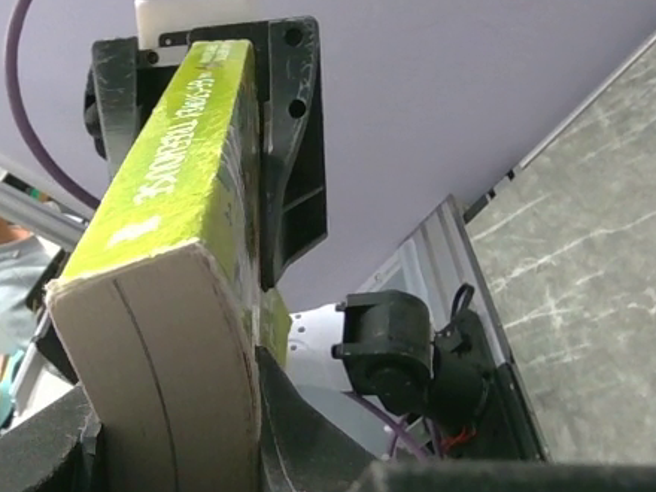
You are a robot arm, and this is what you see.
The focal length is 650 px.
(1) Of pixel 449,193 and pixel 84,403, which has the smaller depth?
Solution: Pixel 84,403 is closer to the camera.
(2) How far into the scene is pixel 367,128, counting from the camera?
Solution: Depth: 30.4 inches.
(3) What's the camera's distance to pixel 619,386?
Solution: 20.1 inches or so.
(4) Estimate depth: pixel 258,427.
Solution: Depth: 3.8 inches.
